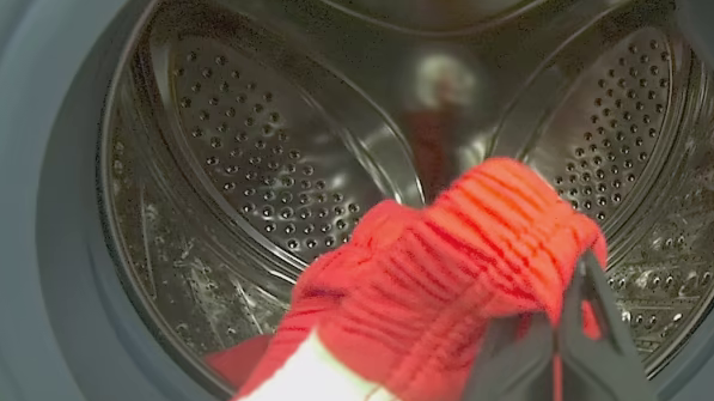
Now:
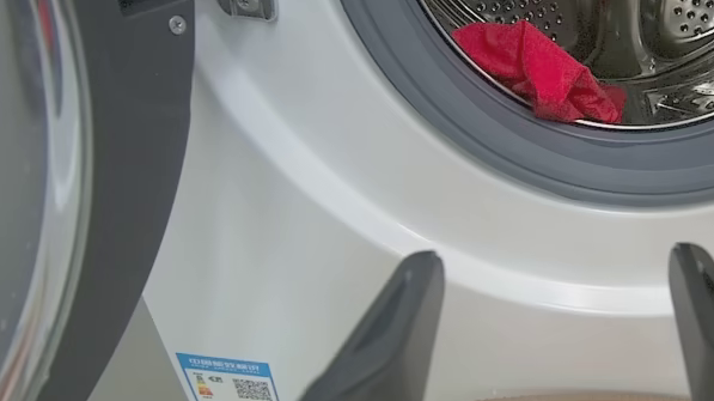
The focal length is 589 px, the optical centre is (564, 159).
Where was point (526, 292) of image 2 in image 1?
out of view
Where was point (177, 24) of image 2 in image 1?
out of view
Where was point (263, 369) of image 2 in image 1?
out of view
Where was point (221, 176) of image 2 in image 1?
out of view
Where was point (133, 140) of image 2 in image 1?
out of view
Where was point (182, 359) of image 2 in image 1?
out of view
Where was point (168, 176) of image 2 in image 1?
out of view
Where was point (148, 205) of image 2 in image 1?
out of view
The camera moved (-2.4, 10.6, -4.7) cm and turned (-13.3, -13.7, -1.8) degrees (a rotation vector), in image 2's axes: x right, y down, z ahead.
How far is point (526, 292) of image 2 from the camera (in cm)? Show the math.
In image 1: out of view, so can't triangulate
Estimated depth ≈ 37.5 cm
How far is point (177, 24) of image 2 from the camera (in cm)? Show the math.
In image 1: out of view, so can't triangulate
Estimated depth ≈ 22.8 cm
